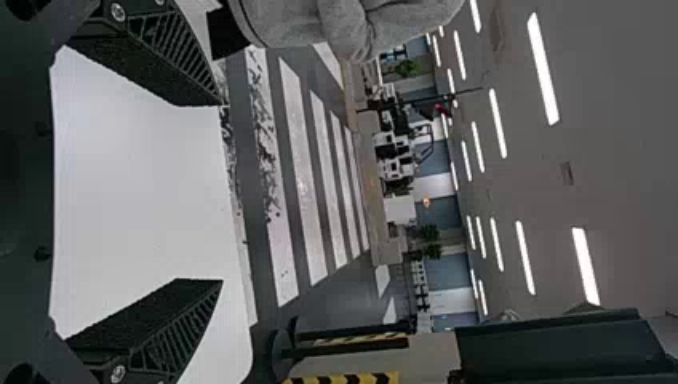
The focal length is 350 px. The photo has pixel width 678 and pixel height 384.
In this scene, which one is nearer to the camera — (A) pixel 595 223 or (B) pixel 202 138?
(B) pixel 202 138

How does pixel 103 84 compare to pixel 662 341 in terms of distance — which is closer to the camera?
pixel 103 84

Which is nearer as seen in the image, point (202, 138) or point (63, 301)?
point (63, 301)

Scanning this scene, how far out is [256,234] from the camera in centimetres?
236.5

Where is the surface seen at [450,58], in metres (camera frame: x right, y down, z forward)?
(3.116, -3.899, 10.209)

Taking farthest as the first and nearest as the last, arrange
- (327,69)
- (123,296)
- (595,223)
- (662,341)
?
(327,69), (595,223), (662,341), (123,296)

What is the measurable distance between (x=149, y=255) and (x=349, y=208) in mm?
4857

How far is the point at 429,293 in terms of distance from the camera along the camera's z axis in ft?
47.288

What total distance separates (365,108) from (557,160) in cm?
400.6

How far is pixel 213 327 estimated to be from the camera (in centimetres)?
58.7

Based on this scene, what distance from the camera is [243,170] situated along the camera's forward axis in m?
2.350

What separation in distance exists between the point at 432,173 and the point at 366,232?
30.189ft

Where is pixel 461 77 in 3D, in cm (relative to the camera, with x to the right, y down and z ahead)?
(304.1, -294.1, 901.4)

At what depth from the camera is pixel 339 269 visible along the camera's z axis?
4253mm

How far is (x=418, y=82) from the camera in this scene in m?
14.361

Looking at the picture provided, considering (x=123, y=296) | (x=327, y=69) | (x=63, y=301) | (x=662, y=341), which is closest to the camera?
(x=63, y=301)

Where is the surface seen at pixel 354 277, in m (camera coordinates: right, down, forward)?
(0.136, 1.223, 4.878)

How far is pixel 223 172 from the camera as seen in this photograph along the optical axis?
27.72 inches

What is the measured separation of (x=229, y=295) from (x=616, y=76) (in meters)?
3.187

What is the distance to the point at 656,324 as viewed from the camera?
7.660ft

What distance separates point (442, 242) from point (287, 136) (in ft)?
41.035

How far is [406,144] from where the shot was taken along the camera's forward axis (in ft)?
33.048

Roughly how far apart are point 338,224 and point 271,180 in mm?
1906
